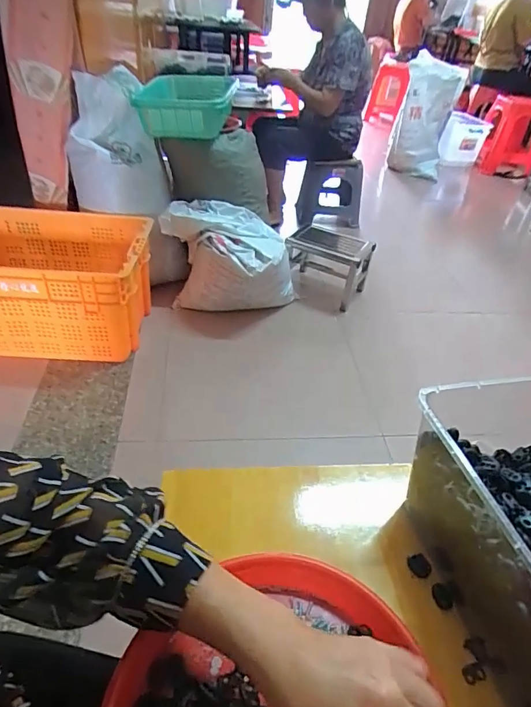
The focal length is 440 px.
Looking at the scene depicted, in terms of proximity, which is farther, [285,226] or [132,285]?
[285,226]

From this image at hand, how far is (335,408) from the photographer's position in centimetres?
160.3

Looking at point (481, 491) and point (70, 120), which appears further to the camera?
point (70, 120)

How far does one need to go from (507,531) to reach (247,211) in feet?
4.919

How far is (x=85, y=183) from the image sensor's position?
57.59 inches

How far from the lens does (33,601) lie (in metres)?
0.331

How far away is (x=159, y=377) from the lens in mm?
1675

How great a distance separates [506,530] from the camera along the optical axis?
0.301 metres

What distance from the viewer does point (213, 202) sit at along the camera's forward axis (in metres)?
1.591

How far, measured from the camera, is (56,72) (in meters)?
1.330

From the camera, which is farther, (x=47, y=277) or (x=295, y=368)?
(x=295, y=368)

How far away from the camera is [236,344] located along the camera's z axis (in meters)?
1.627

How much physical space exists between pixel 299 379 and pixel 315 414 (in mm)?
144

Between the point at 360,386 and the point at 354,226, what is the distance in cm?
122.4

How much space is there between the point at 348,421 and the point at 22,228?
51.27 inches

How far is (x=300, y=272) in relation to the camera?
1988 millimetres

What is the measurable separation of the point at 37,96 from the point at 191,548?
1523mm

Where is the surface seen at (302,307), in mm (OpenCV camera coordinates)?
(144, -180, 1737)

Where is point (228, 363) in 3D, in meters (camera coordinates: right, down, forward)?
(-0.139, 0.036, 1.649)

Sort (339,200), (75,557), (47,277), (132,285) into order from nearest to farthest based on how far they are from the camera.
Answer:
1. (75,557)
2. (47,277)
3. (132,285)
4. (339,200)

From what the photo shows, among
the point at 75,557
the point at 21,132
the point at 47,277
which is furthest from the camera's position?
the point at 21,132

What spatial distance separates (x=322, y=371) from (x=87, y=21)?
4.792ft

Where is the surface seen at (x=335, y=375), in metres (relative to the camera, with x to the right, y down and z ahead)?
(0.252, 0.080, 1.588)
